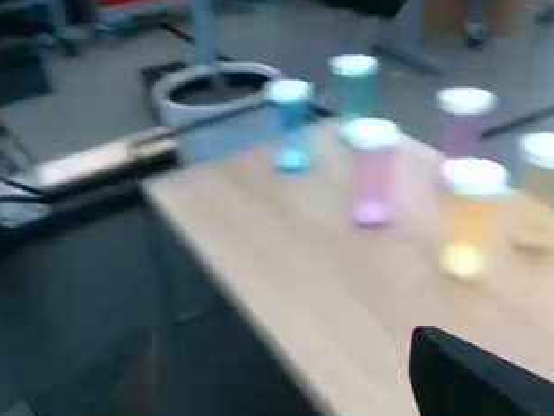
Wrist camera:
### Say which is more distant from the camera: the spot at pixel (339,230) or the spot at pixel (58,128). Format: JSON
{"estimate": "spot at pixel (58,128)"}

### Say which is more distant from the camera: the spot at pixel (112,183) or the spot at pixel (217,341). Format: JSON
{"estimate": "spot at pixel (112,183)"}

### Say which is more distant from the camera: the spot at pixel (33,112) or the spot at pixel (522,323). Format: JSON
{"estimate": "spot at pixel (33,112)"}

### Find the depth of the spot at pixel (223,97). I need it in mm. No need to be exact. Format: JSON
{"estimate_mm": 625}

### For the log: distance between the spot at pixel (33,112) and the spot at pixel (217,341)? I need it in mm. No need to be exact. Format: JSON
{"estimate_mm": 3161}

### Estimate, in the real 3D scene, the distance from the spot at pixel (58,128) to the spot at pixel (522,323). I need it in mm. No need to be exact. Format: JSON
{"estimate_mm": 3060}

